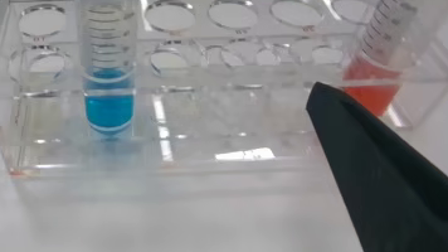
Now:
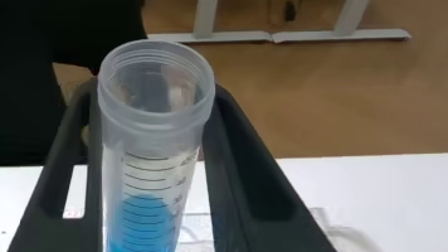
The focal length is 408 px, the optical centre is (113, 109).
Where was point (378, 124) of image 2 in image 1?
hidden
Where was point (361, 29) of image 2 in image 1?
out of view
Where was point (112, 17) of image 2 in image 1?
out of view
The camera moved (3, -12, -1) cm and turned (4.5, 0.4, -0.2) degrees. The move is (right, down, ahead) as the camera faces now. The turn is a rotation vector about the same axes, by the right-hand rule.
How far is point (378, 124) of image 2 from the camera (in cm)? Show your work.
Match in image 1: hidden, so can't triangulate
Estimated depth ≈ 137.4 cm
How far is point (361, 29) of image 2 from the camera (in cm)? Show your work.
Match in image 1: out of view, so can't triangulate
Estimated depth ≈ 173.2 cm
